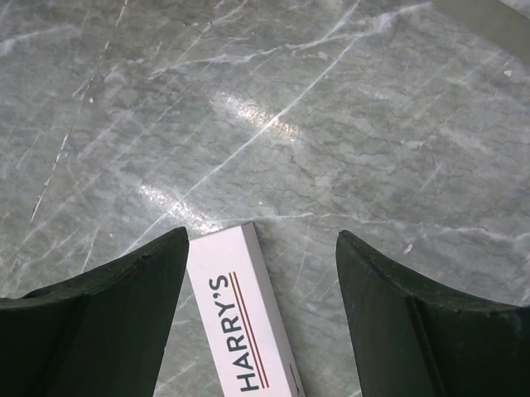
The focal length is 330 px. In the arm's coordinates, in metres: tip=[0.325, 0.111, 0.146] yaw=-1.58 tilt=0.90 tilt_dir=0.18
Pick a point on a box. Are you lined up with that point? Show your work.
Box: pixel (236, 318)
Going straight down, the gripper lands at: (301, 218)
Gap right in the image ≈ -0.048 m
Gap up in the image ≈ -0.079 m
Image right, in the arm's axes = (cos(yaw), sin(yaw)) = (cos(-1.58), sin(-1.58)) = (-0.009, -1.000)
Image up, in the arm's axes = (-sin(yaw), cos(yaw)) = (1.000, -0.009)
Move = gap right × image right + gap up × image up = -0.048 × (-0.009, -1.000) + (-0.079) × (1.000, -0.009) = (-0.079, 0.049) m
Target = tip + move = (0.325, 0.111) + (-0.079, 0.049) = (0.246, 0.160) m
Length of the move = √((-0.079)² + 0.049²) = 0.093 m
Lined up (within 0.02 m)? 0.093 ≥ 0.02, so no
